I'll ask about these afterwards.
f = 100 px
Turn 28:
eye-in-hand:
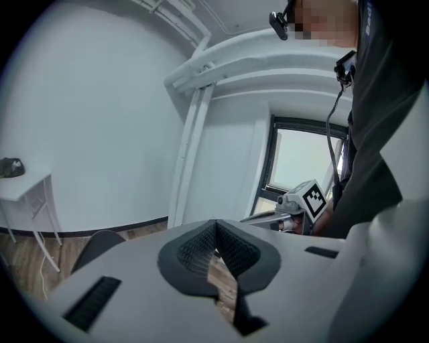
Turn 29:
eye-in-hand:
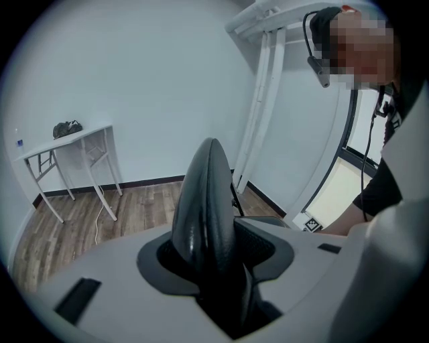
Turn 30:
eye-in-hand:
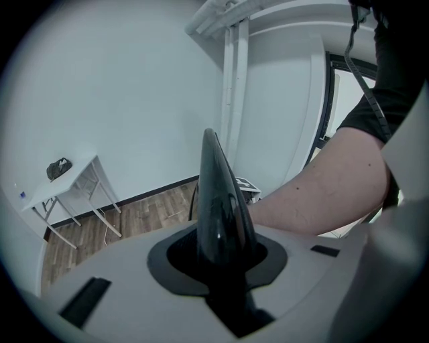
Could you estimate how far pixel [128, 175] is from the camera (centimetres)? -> Roughly 99.5 centimeters
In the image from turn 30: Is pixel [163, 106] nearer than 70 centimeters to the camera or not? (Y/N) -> N
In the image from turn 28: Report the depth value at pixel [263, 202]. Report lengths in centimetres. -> Roughly 116.2 centimeters
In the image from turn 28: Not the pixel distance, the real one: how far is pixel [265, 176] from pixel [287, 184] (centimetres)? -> Roughly 34.8 centimeters
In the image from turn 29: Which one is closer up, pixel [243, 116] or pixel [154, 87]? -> Pixel [154, 87]
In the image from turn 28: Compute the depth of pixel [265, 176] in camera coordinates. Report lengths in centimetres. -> Roughly 107.6 centimeters
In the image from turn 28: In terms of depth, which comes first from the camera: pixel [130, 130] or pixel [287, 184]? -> Pixel [130, 130]
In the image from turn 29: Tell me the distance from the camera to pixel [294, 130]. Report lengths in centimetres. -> Roughly 81.1 centimeters
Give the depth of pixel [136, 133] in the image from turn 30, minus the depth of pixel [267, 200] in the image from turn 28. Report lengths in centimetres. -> -27.2 centimeters
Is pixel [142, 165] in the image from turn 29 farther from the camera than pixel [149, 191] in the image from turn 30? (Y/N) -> N
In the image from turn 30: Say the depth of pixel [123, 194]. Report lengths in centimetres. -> Roughly 103.2 centimeters
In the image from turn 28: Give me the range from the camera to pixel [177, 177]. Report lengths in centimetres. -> Roughly 115.8 centimeters
